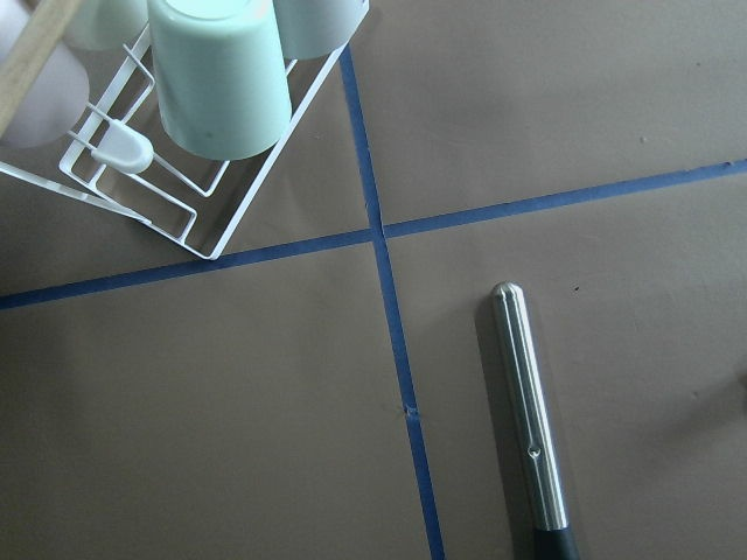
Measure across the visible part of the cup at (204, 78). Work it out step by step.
Real size ≈ 6.5 cm
Endpoints: (157, 83), (283, 70)
Size in pixels = √((283 - 157)² + (83 - 70)²) = 127 px
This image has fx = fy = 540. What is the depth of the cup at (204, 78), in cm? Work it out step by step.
Distance = focal length · real size / size in pixels = 540 · 6.5 / 127 = 27.6 cm
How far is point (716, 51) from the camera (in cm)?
40.3
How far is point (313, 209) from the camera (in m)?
0.40
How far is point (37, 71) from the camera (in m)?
0.24
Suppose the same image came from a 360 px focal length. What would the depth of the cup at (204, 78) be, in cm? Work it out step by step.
Distance = focal length · real size / size in pixels = 360 · 6.5 / 127 = 18.4 cm
